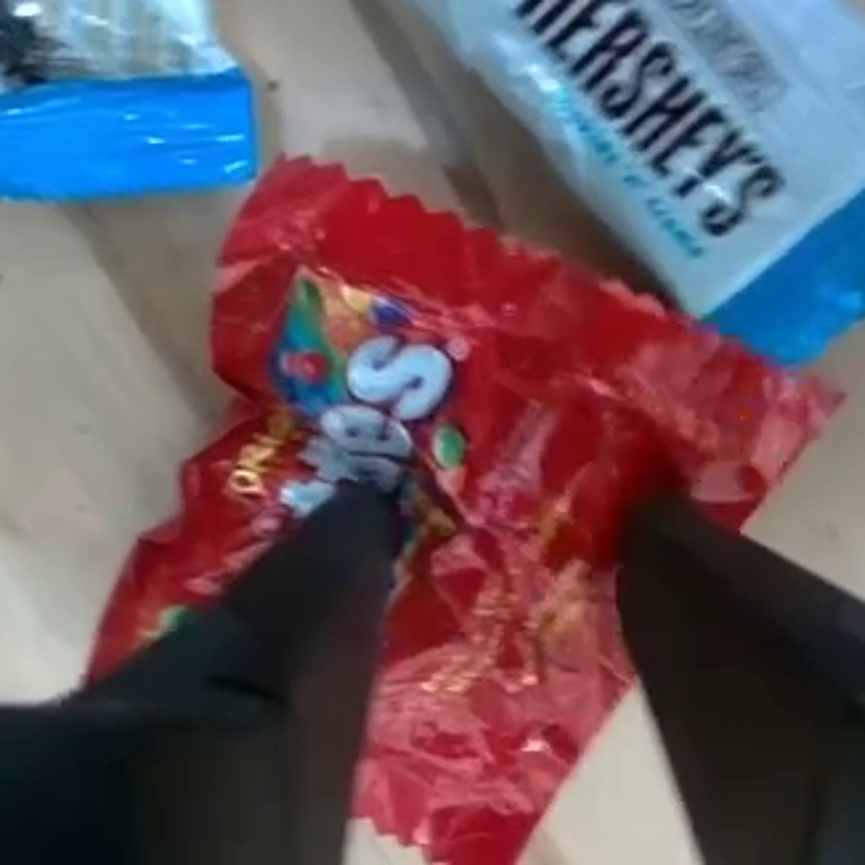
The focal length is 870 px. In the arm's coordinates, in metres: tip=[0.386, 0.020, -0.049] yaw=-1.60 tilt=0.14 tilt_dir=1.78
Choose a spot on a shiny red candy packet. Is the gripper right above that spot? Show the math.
Shiny red candy packet: at (452, 372)
Where the gripper would land: (522, 527)
Gap right in the picture: about -0.008 m
Gap up in the picture: about 0.024 m
Picture right, in the arm's axes = (cos(yaw), sin(yaw)) = (cos(-1.60), sin(-1.60)) = (-0.029, -1.000)
Picture up, in the arm's axes = (-sin(yaw), cos(yaw)) = (1.000, -0.029)
Move = gap right * picture right + gap up * picture up = -0.008 * (-0.029, -1.000) + 0.024 * (1.000, -0.029) = (0.024, 0.007) m
New position = tip + move = (0.386, 0.020) + (0.024, 0.007) = (0.410, 0.027) m
Length of the move = sqrt(0.024^2 + 0.007^2) = 0.025 m
Lined up (within 0.02 m)? 0.025 >= 0.02, so no
